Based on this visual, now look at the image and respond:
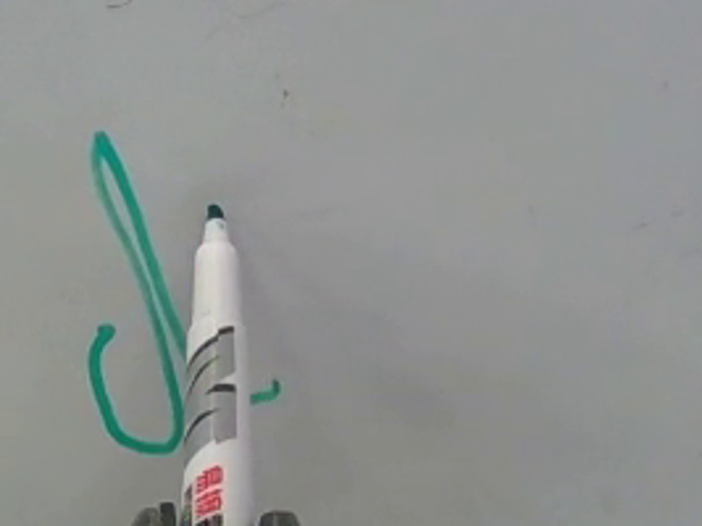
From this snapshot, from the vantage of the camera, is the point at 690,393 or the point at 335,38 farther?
the point at 690,393

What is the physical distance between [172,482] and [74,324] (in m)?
0.047

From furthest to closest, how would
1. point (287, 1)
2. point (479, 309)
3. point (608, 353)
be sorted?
point (608, 353)
point (479, 309)
point (287, 1)

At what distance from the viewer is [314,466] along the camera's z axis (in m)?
0.240

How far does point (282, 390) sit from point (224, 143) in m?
0.060

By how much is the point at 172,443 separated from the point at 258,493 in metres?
0.028

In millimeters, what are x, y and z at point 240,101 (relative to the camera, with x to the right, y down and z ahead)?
(-21, -29, 194)

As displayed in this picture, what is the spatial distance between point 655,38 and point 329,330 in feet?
0.290

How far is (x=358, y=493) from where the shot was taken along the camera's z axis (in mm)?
249

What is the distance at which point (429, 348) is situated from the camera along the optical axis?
23.6 centimetres

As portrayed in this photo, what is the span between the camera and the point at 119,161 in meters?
0.191

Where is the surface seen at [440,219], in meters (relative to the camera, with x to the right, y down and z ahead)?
(0.018, -0.009, 0.221)

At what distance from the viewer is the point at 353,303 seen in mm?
223

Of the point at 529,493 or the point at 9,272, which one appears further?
the point at 529,493

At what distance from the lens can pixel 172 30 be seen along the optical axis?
184 mm

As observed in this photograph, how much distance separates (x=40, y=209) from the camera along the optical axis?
0.191 metres

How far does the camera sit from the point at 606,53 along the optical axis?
21.6 cm

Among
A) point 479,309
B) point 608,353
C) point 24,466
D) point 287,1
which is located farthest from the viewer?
point 608,353

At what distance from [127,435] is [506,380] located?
0.091 meters

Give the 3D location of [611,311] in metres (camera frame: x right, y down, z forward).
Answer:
(0.061, 0.012, 0.250)

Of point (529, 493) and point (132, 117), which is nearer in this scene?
point (132, 117)

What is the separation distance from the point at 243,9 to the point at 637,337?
130 mm

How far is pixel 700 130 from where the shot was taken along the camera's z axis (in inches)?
9.18
